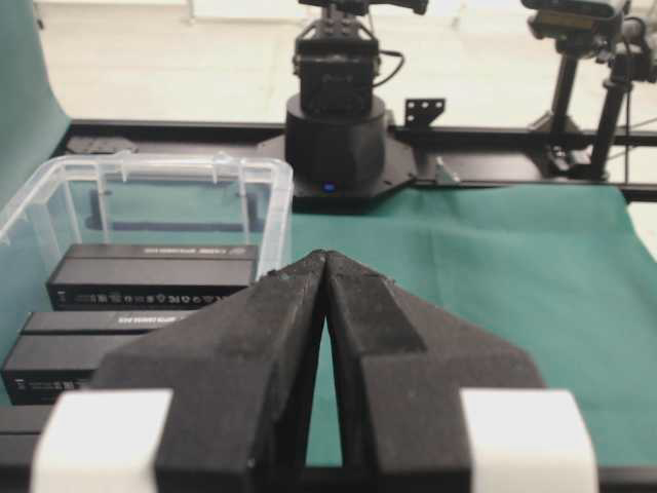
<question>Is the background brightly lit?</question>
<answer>Yes, the background at the top is bright and pale.</answer>
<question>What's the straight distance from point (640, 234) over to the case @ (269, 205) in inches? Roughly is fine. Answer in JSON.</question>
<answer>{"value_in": 18}</answer>
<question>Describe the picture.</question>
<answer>A dark gripper with white-marked tips reaches over a green cloth, beside a clear plastic bin holding black boxes, with black robotic equipment mounted behind.</answer>
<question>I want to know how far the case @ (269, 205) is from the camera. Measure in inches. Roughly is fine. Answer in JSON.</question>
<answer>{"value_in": 19}</answer>
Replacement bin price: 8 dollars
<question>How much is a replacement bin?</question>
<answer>A replacement bin costs 8 dollars.</answer>
